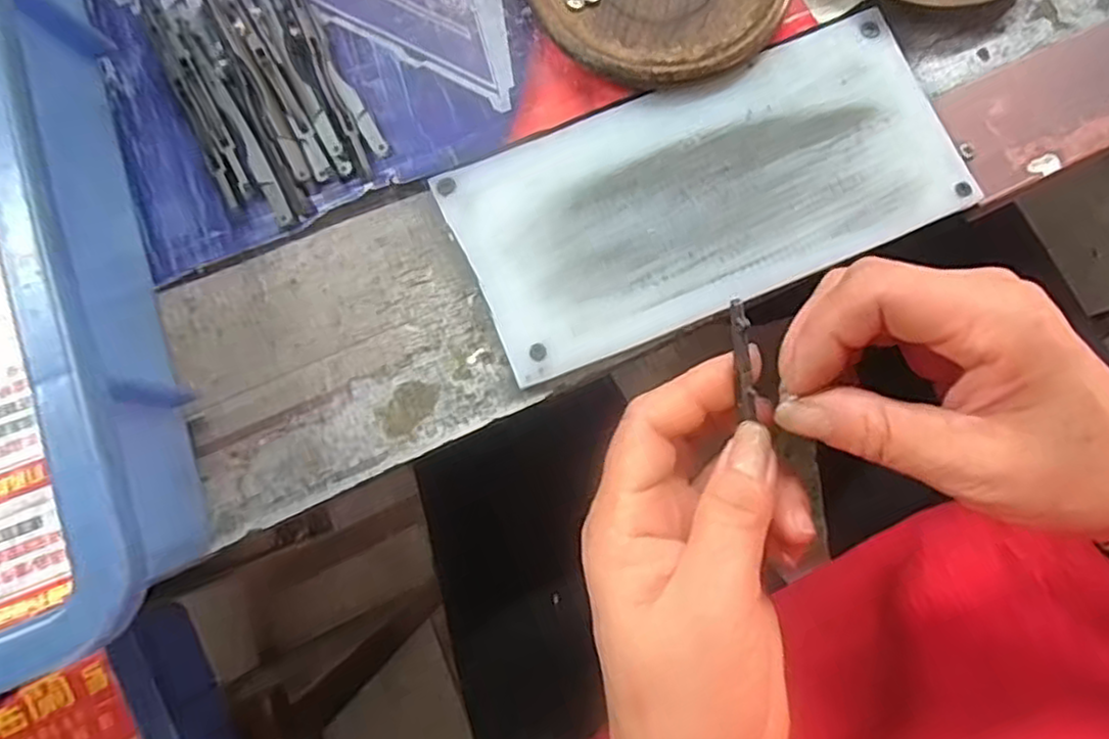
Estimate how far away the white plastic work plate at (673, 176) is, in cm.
29.2
